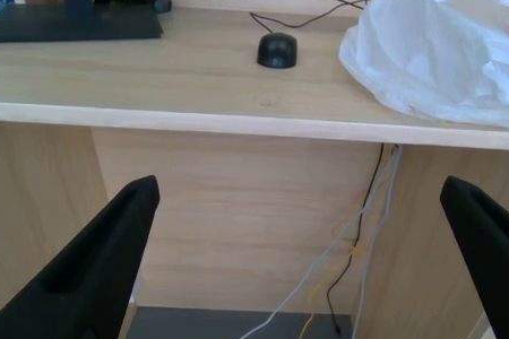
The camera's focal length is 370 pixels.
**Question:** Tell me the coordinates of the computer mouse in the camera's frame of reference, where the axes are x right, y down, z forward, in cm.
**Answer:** (0.1, -19.7, 47.0)

